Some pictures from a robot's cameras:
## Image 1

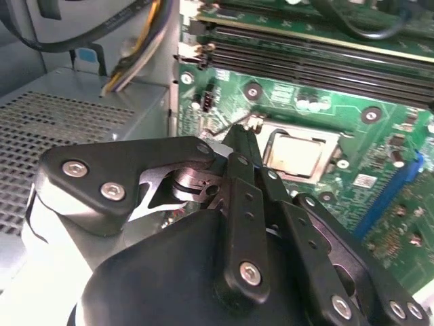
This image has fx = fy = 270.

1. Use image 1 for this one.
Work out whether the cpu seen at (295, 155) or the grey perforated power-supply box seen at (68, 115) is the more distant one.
My answer is the cpu.
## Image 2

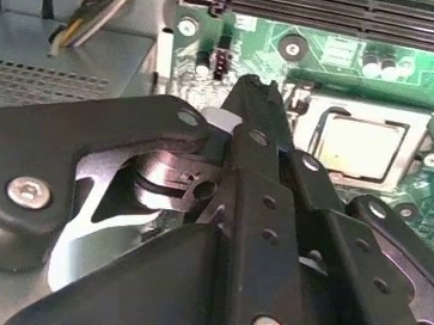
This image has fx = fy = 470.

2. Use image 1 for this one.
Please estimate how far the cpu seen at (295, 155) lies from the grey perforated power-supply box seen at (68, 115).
145 mm
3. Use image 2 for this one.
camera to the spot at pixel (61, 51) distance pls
Depth: 190 mm.
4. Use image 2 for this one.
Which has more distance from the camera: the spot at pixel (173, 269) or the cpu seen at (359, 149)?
The cpu seen at (359, 149) lies farther out.
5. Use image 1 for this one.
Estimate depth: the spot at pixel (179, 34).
About 168 mm from the camera.
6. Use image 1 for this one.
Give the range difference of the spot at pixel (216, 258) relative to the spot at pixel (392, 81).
Close to -77 mm.
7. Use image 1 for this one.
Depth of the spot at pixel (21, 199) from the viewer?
104 mm.
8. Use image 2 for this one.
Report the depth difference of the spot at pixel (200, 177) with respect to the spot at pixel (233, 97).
-38 mm, approximately.
